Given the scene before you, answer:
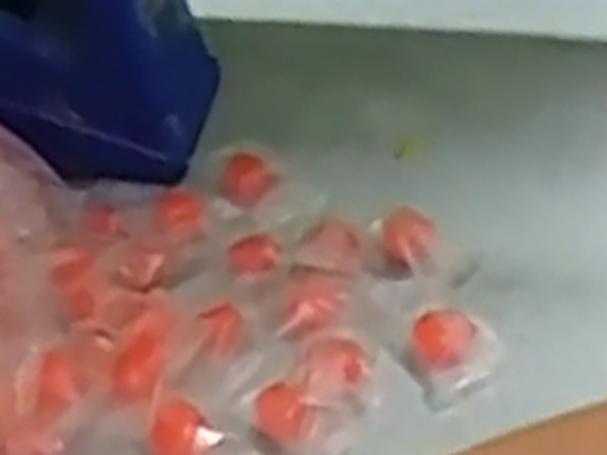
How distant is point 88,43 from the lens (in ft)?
1.850

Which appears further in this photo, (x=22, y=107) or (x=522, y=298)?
(x=22, y=107)

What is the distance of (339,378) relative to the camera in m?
0.495

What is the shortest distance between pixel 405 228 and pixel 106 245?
0.118m

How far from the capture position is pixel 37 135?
591 mm

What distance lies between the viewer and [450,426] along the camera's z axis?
0.492 metres

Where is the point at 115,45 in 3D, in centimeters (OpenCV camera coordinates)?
(-7.6, -7.3, 55.9)

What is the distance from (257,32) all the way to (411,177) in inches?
5.58

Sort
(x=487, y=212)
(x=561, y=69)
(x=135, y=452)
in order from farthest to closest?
(x=561, y=69), (x=487, y=212), (x=135, y=452)

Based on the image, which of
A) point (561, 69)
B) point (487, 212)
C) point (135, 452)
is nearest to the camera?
point (135, 452)

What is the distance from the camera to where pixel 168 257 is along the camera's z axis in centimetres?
54.4

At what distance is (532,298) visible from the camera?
0.531m

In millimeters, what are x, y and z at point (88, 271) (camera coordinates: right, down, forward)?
(-83, 17, 539)

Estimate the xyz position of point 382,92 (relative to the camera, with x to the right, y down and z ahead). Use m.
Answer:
(0.036, -0.061, 0.628)

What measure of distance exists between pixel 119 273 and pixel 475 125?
167 mm

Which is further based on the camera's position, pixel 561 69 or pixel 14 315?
pixel 561 69

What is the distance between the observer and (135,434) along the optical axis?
0.498 metres

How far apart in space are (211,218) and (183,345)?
7.4 cm

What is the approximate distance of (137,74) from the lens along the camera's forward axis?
566 millimetres

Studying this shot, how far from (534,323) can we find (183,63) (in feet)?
0.619

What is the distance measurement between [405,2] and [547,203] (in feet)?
0.465

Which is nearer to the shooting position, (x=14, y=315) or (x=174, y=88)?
(x=14, y=315)

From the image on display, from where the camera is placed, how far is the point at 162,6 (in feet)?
1.852
